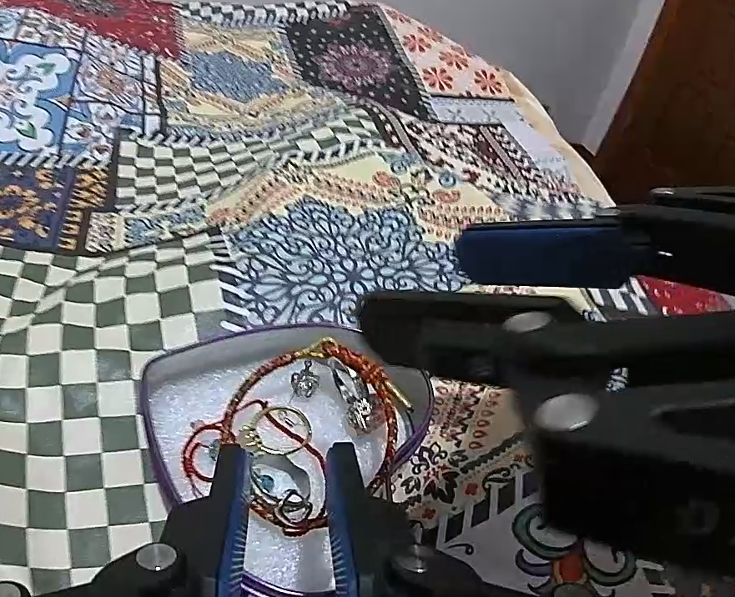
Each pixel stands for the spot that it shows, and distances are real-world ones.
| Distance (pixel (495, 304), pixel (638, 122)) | 2198 millimeters. |
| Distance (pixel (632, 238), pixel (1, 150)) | 388 millimeters. |
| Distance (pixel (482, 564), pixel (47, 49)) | 485 millimeters. |
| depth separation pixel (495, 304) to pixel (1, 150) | 193 millimeters. |
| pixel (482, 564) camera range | 146 millimeters. |
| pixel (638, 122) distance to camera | 1841 millimeters. |
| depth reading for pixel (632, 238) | 126 millimeters. |
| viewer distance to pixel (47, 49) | 350 millimeters. |
